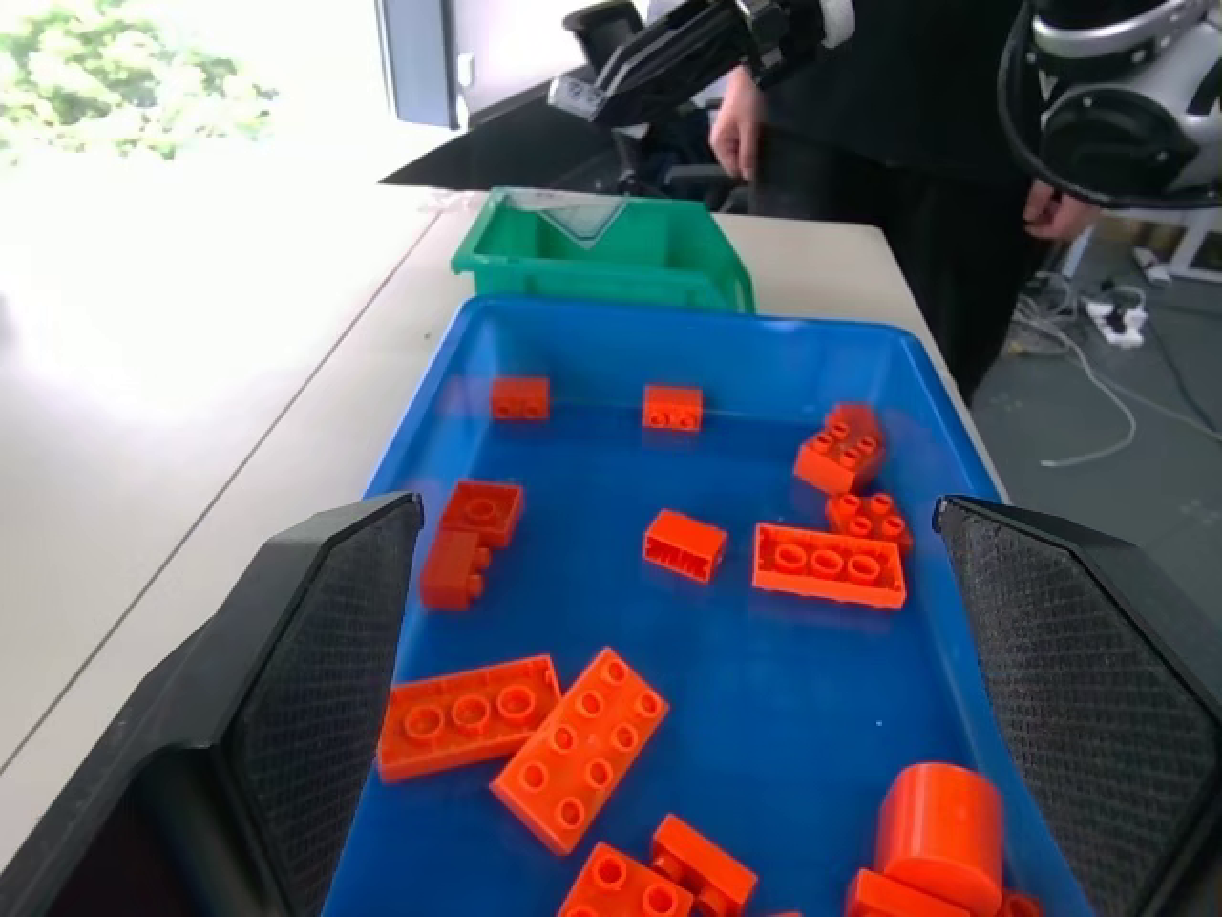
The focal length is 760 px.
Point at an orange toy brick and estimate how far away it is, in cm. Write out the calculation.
Pixel: (451, 721)
Edge pixels: (457, 674), (475, 760)
Apparent size = √((475 − 457)² + (760 − 674)²) = 88 px
Physical size ≈ 3.0 cm
Distance from the camera = focal length × physical size / apparent size = 760 × 3.0 / 88 = 25.9 cm
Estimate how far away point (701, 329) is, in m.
0.39
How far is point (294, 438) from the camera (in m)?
0.39
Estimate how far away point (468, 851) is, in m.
0.23
